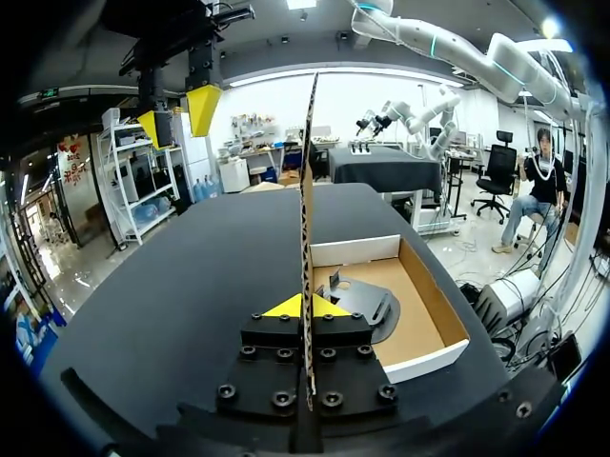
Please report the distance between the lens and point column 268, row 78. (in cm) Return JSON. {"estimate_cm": 386.3}
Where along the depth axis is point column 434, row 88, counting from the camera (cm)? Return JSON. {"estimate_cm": 374.7}
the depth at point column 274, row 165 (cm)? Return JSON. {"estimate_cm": 437.3}
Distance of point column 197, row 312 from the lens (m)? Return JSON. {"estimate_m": 0.222}
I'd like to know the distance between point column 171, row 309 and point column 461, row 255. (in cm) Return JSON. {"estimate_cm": 193.3}
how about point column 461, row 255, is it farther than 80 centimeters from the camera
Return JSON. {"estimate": true}
